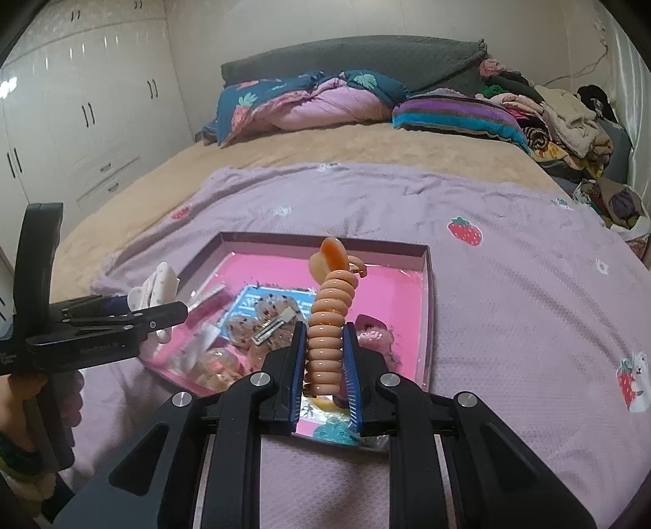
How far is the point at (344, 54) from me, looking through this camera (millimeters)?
I'd estimate 1433 millimeters.
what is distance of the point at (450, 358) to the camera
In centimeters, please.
It's 20.8 centimeters away.
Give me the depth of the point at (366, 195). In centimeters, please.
That's 46.7 centimeters.
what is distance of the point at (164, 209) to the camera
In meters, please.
Roughly 0.621 meters.
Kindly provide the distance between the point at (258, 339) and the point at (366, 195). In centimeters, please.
Roughly 34.5 centimeters in a straight line.
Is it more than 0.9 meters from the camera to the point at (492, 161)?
no
